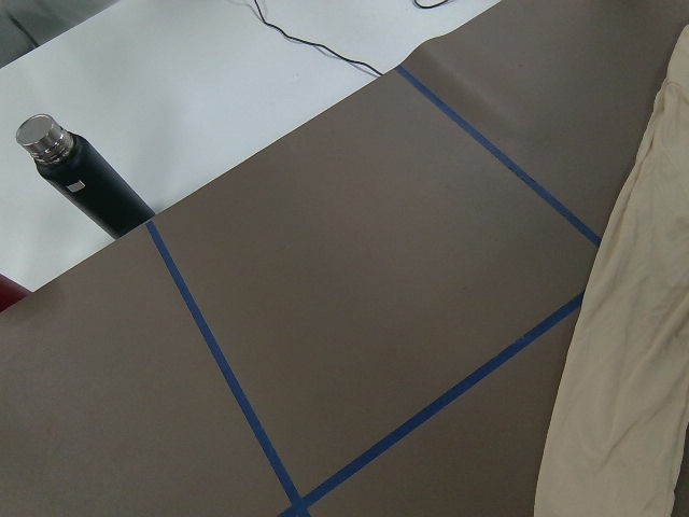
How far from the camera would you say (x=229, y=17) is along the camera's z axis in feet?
3.252

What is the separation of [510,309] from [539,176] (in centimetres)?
17.2

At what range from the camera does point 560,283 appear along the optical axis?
51.7 centimetres

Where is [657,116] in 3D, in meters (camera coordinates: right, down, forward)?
(0.365, -0.169, 0.583)

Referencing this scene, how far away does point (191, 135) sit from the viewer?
0.858m

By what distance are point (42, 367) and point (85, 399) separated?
2.95 inches

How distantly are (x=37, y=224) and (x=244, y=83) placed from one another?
0.422 metres

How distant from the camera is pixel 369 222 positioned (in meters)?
0.591

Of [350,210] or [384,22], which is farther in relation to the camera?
[384,22]

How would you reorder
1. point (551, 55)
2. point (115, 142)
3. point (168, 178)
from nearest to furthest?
point (551, 55), point (168, 178), point (115, 142)

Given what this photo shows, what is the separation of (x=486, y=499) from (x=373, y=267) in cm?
25.4

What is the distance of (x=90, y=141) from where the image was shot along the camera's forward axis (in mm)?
893

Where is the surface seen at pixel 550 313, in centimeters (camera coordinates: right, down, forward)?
(20.7, 5.3, 50.5)

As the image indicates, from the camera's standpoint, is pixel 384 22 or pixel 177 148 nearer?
pixel 177 148

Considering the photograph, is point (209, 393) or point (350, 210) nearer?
point (209, 393)

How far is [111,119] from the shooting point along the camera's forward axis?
913 mm

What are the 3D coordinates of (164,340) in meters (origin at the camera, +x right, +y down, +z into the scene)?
(-0.204, 0.090, 0.566)

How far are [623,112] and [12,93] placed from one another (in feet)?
3.589

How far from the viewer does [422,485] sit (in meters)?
0.453

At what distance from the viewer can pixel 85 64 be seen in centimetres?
100.5

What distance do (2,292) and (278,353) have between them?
0.374m

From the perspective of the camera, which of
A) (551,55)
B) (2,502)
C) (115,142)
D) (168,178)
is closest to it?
(2,502)

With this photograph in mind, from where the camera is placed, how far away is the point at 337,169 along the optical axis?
636 millimetres
